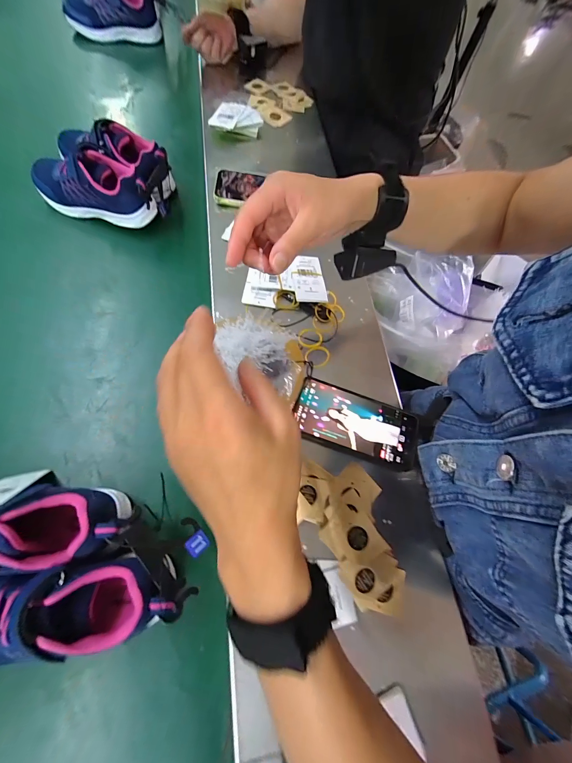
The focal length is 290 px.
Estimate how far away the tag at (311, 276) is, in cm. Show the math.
Edges: (301, 256), (313, 303)
Real span ≈ 7.1 cm
Apparent span = √((313 - 301)² + (303 - 256)²) = 49 px
Depth = focal length · real span / apparent span = 290 · 7.1 / 49 = 42.0 cm
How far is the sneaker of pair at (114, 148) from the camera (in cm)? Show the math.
Edges: (60, 133), (176, 187)
Real span ≈ 21.5 cm
Apparent span = √((176 - 60)² + (187 - 133)²) = 128 px
Depth = focal length · real span / apparent span = 290 · 21.5 / 128 = 48.7 cm
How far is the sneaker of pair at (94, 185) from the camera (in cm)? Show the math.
Edges: (31, 175), (156, 201)
Real span ≈ 20.1 cm
Apparent span = √((156 - 31)² + (201 - 175)²) = 128 px
Depth = focal length · real span / apparent span = 290 · 20.1 / 128 = 45.5 cm
